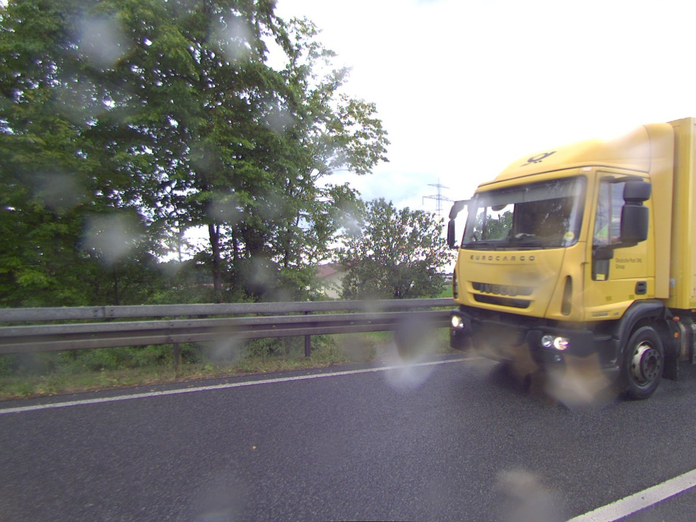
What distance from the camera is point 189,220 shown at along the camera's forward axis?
8.38 m

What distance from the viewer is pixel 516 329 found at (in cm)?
593

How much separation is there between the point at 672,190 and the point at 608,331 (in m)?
2.00

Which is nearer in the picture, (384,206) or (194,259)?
(194,259)

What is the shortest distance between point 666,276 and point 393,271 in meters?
27.3

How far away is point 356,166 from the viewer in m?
11.8

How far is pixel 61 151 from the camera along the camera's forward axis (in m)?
6.92

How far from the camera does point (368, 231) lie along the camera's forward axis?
113 ft

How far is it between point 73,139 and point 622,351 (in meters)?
8.27

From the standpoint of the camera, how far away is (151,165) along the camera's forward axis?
7.56 metres

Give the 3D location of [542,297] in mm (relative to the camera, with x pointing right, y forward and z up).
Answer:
(2664, 5714, -481)

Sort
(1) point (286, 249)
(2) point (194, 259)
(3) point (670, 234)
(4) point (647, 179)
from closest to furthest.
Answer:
(3) point (670, 234) → (4) point (647, 179) → (2) point (194, 259) → (1) point (286, 249)

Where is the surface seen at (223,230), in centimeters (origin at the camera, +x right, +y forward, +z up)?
(-330, 1161, 77)

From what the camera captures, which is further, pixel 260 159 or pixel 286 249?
pixel 286 249

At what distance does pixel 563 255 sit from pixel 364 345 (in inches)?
1034

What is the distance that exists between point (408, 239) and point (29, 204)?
2472 centimetres

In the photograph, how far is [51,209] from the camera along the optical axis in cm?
789

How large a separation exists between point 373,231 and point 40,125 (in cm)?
2566

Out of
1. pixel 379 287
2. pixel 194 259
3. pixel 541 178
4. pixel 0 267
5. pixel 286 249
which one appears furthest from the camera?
pixel 379 287

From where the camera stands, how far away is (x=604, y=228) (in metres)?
6.30

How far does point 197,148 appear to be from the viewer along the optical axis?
7930 millimetres

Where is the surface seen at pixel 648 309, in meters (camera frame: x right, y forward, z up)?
(3.63, 4.97, -0.57)

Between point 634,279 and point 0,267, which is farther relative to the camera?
point 0,267
